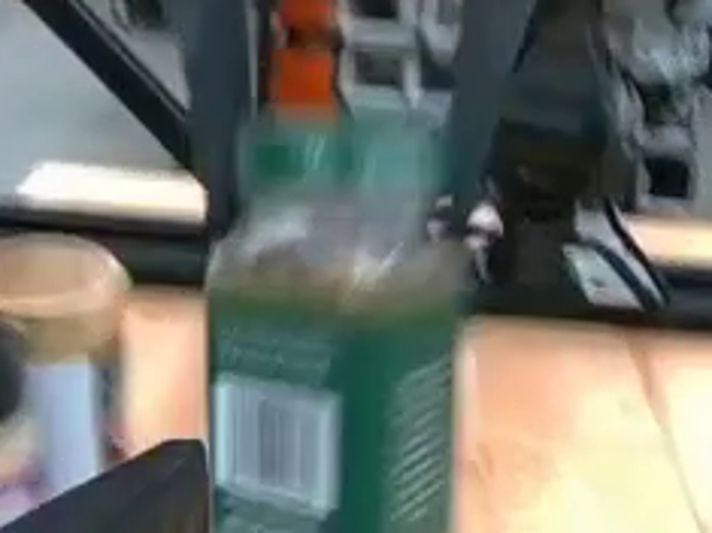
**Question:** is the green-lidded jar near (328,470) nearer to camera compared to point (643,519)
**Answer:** Yep

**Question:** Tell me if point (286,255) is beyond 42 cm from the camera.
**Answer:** Nope

